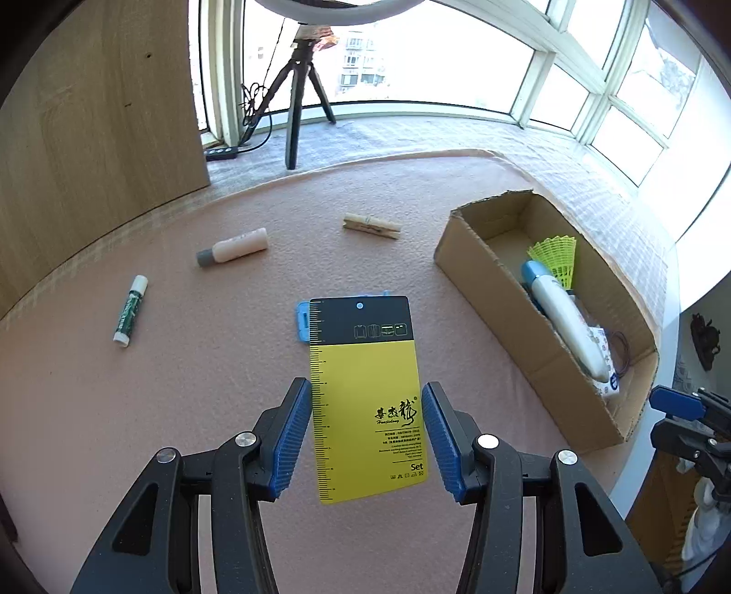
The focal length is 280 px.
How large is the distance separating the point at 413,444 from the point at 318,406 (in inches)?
1.84

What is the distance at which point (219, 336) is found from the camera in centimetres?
20.8

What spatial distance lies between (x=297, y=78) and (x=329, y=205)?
20.5 cm

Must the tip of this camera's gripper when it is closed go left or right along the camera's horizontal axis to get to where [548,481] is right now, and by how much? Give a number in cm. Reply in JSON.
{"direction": "right", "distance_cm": 5.3}

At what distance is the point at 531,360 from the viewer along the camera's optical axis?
0.686 ft

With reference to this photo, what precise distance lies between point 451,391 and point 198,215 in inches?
12.91

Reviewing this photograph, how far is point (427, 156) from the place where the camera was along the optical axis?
1.344ft

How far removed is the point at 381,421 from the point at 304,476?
3.59 inches

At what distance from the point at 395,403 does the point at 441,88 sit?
77.1 cm

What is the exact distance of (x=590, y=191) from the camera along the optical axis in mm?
547

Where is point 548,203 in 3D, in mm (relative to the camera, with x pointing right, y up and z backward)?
(227, 136, -279)

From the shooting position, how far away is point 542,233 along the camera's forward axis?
304 millimetres

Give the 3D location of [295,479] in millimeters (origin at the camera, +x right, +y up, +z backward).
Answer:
(-48, -114, -163)

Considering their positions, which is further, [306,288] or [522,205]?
[522,205]

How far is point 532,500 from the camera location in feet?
0.543

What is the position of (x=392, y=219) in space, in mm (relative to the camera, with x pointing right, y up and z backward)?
(29, 105, -308)

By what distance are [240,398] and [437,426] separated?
5.97 inches

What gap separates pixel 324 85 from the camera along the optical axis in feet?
1.379

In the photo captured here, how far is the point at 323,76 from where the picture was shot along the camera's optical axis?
0.405 meters

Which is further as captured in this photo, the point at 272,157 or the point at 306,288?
the point at 272,157

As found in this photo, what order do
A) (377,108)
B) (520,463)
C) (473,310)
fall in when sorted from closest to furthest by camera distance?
1. (520,463)
2. (473,310)
3. (377,108)

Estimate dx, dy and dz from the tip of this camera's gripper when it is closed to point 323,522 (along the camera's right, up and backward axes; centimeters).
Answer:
(-2.9, -10.7, -1.8)

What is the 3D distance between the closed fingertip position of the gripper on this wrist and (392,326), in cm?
3.1

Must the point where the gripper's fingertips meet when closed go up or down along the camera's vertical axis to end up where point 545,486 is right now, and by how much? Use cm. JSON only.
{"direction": "down", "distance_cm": 1.7}

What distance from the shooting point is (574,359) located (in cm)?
16.6

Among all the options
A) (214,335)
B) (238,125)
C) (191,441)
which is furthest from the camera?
(238,125)

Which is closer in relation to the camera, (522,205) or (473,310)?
(473,310)
